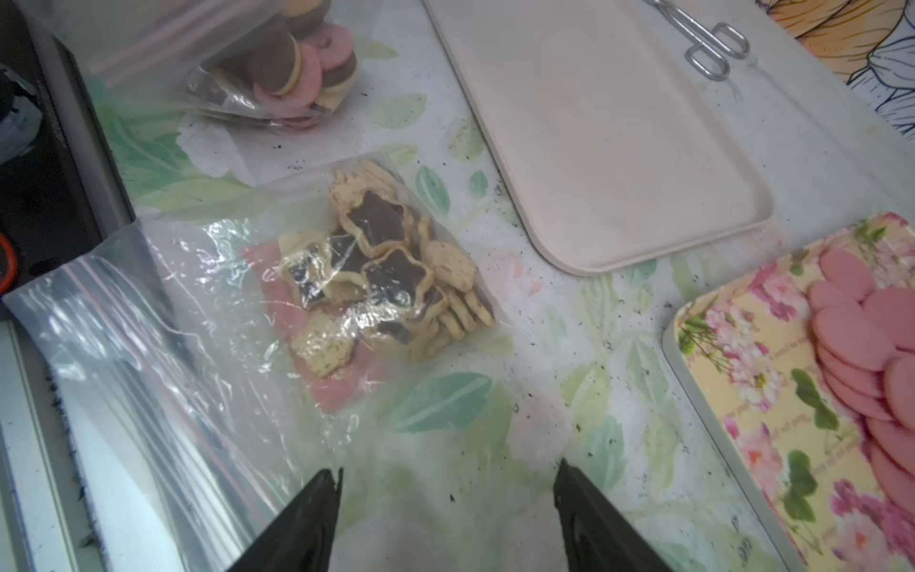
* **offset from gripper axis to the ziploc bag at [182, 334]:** Left by 0.124 metres, up by 0.009 metres.
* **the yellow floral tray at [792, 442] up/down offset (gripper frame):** Down by 0.065 metres.
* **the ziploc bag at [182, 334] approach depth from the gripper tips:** 0.061 metres.
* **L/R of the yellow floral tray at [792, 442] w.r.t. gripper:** Right.
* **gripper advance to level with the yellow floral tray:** 0.072 metres.
